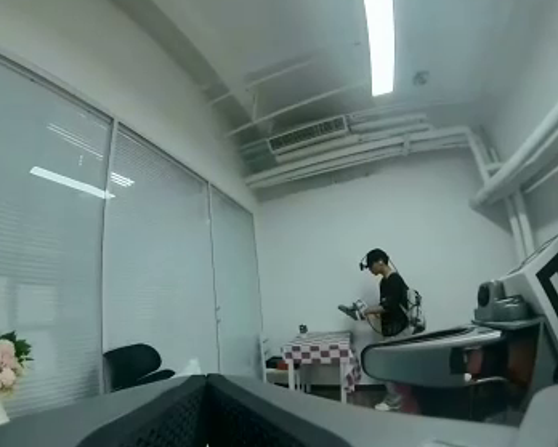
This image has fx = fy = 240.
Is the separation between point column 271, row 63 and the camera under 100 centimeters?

No.

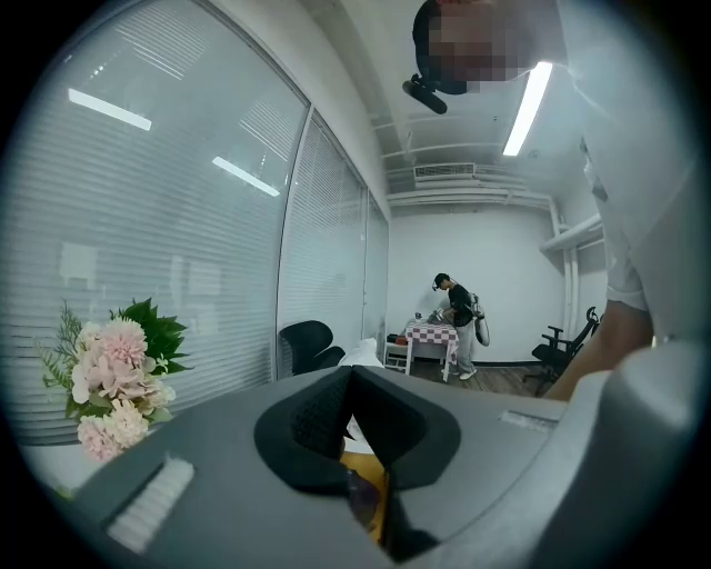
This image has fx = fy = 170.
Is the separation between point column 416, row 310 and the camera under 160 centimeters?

No.

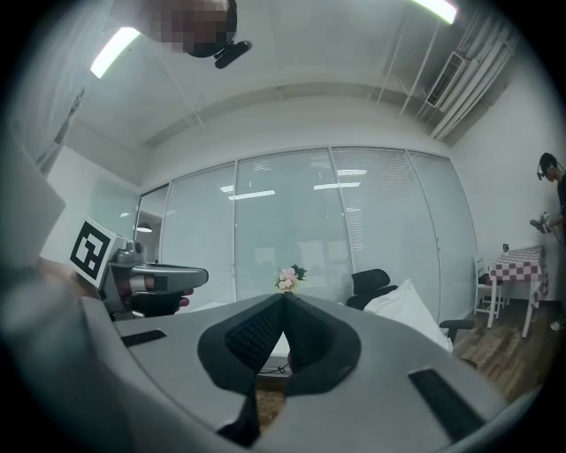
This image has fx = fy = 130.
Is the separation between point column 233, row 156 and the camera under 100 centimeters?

No.

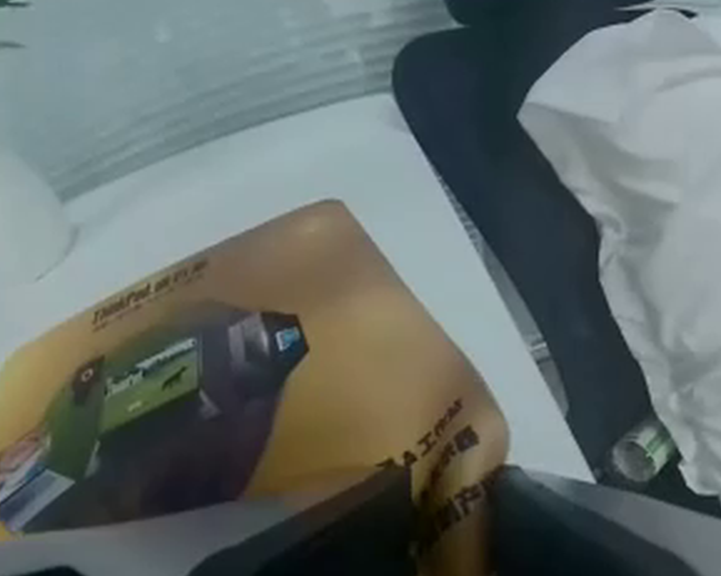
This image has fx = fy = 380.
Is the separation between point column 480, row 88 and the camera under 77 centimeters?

Yes.

